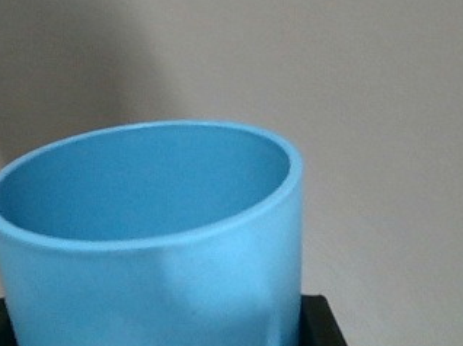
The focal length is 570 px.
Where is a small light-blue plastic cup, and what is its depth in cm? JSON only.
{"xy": [140, 326], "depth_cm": 11.3}
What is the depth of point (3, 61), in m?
0.27
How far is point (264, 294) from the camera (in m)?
0.12
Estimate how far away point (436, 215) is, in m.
0.29
